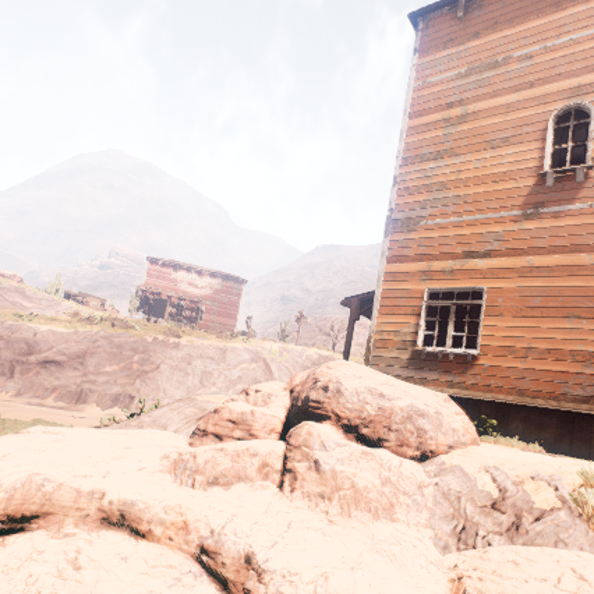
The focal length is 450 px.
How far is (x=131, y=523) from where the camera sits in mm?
3343

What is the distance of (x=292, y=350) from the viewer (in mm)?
33796

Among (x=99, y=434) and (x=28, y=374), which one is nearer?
(x=99, y=434)

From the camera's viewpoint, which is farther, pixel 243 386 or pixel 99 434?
pixel 243 386

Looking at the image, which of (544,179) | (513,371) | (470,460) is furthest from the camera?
(544,179)

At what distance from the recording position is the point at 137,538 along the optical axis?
11.0 feet

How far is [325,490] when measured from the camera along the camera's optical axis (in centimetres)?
406

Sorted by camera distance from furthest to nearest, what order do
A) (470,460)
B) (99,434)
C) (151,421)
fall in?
(151,421)
(99,434)
(470,460)

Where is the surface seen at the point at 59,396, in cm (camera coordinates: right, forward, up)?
(-1375, 2589, -593)

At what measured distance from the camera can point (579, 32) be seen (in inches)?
404

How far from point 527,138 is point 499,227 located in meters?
2.09

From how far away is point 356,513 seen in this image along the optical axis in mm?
3915

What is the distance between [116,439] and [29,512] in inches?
96.2

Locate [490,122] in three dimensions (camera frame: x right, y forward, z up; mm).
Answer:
(4575, 10917, 4037)

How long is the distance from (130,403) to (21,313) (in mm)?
14863

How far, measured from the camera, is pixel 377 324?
11.1m

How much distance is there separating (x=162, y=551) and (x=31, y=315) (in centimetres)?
3632

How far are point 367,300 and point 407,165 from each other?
4.01 m

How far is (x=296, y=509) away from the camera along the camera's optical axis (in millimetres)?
3962

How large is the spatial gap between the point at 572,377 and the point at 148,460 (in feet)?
25.3

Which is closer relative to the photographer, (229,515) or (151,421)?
(229,515)

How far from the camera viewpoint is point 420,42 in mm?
12951

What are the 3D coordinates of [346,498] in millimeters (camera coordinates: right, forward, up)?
(472, 3999, -1914)
